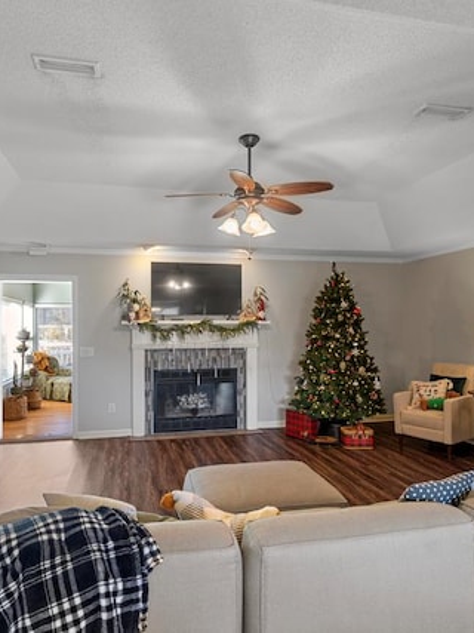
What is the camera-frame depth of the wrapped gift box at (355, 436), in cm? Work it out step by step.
Edges: (340, 436), (374, 436)
Real size across the view ≈ 40.7 cm
Size in pixels = 374 − 340 = 34 px
Focal length ≈ 450 px
Distance = focal length × real size ÷ size in pixels = 450 × 40.7 ÷ 34 = 538.7 cm
